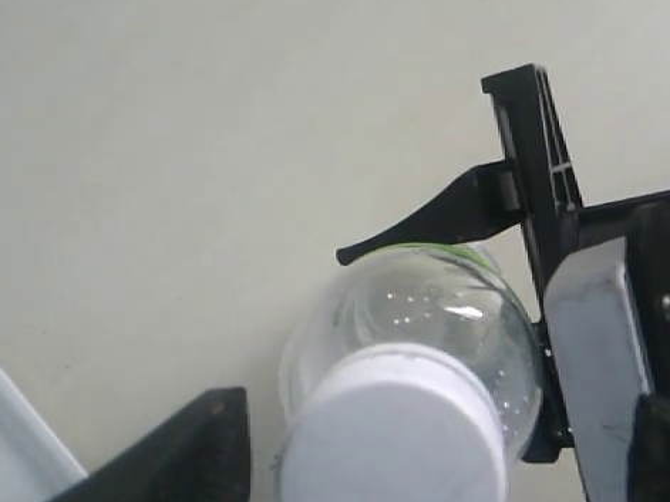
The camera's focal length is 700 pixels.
**Question:** Hey, is the hand aimed at the cap near (391, 467) to within about 3 cm?
**Answer:** yes

**Question:** The tray near (19, 447) is on the left or the right of the end effector?
**Answer:** For the tray near (19, 447), it's left.

**Question:** If the end effector travels 30 cm straight along where it's pointed, does it stop short of the tray near (19, 447)?
**Answer:** no

**Question:** Gripper-frame vertical error to the tray near (19, 447)?
**Answer:** Moving 12.3 cm down aligns it.

